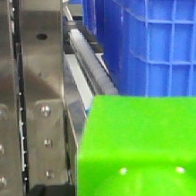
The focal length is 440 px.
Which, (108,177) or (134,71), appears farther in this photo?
(134,71)

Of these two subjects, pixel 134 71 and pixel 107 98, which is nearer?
pixel 107 98

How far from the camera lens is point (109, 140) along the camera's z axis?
0.300ft

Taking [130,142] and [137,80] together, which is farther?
[137,80]

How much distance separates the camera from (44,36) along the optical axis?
1.756ft

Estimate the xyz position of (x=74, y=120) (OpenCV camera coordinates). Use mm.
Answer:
(-29, 28, 557)

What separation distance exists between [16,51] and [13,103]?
0.212ft

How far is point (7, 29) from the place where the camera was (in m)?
0.516

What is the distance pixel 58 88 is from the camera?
563mm

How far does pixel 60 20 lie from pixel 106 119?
44.4cm

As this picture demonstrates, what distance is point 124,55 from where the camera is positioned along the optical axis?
619 millimetres

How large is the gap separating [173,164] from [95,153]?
0.051 ft

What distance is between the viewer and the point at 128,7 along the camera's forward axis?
1.921 feet

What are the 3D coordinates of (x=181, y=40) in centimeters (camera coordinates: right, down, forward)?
(9.8, -6.8, 51.1)

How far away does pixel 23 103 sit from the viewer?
564mm

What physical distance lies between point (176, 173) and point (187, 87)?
461 mm

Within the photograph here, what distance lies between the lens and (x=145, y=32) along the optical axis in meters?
0.519
